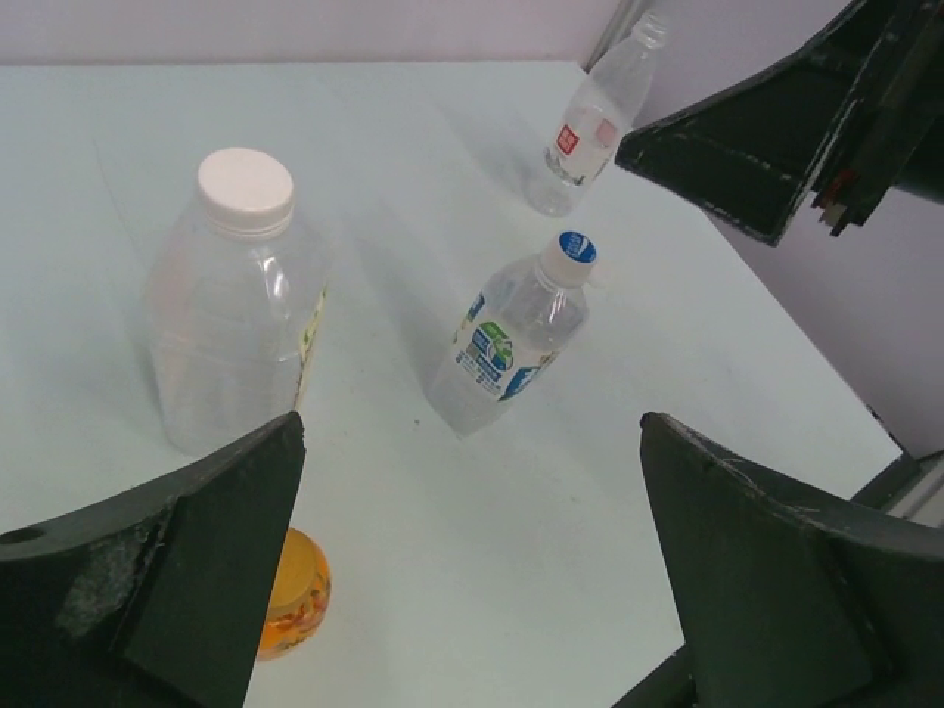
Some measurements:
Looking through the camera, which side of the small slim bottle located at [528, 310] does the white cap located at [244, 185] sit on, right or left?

left

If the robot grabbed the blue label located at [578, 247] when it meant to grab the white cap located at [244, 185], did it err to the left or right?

right

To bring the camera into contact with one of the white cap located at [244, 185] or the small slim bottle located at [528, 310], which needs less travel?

the white cap

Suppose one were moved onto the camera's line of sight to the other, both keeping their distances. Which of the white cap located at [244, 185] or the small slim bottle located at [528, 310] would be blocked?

the small slim bottle

